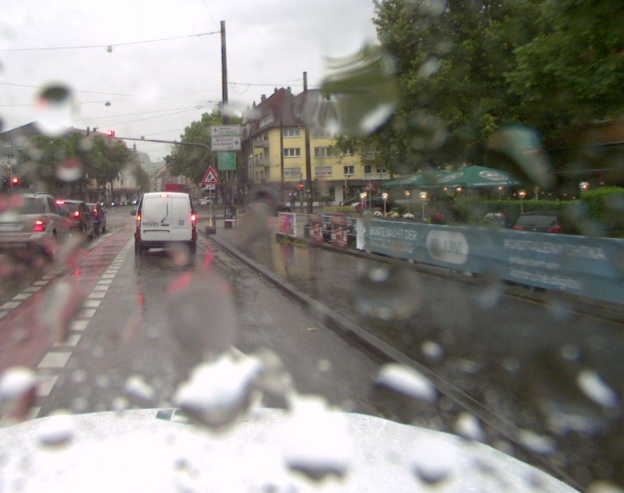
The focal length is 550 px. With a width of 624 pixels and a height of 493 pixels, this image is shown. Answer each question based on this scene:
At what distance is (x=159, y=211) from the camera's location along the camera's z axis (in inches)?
565

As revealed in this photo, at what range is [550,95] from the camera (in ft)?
40.4

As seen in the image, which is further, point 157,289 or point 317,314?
point 157,289

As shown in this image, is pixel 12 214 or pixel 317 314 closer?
pixel 317 314

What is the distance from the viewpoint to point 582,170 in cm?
3321

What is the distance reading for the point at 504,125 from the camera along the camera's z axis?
33.5 meters

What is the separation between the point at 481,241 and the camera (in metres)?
9.25

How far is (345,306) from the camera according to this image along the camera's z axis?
7.57 metres

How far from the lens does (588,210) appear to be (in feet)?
89.9

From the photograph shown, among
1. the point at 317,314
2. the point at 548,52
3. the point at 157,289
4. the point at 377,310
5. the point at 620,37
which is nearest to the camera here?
the point at 377,310

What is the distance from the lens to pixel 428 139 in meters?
32.9

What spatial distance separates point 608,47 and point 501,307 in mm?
7273

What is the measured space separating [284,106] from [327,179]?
4709 cm

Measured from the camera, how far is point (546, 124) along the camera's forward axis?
114 ft

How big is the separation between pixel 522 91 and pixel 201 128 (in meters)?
22.2

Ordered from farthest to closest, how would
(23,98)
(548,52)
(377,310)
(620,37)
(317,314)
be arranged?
(23,98) > (548,52) > (620,37) > (317,314) > (377,310)

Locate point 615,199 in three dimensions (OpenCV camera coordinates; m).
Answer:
(12.40, -2.16, 26.86)

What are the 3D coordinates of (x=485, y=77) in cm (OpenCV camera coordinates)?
(945, -969, 3384)

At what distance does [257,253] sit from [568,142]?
20.9 meters

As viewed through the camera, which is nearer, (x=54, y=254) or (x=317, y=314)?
(x=317, y=314)

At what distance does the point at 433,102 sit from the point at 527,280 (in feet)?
92.2

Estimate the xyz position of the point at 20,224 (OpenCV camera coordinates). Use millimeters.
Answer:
(-6998, -477, 12153)

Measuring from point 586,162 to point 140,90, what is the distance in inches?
997
